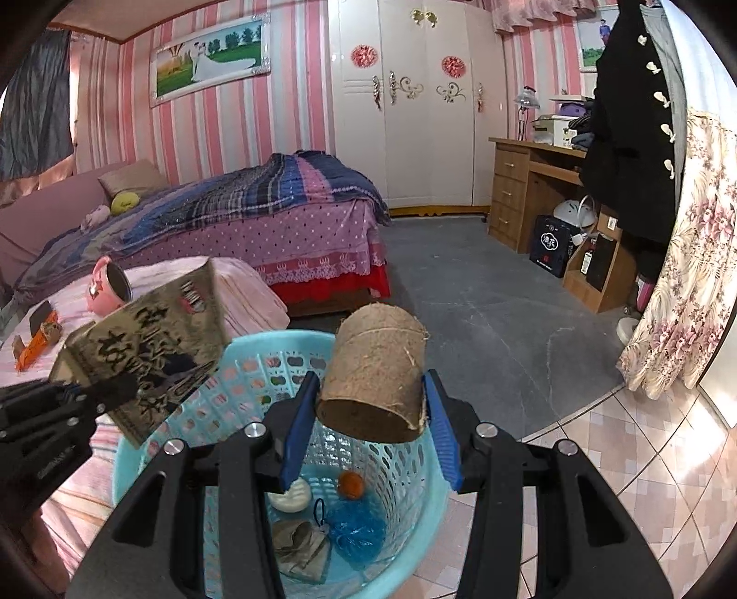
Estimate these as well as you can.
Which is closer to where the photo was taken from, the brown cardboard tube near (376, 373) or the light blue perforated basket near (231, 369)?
the brown cardboard tube
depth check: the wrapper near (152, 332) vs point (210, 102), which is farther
point (210, 102)
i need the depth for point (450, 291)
~4.2ft
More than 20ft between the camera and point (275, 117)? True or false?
false
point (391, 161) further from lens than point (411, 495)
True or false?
true
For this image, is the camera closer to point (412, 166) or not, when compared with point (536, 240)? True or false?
false
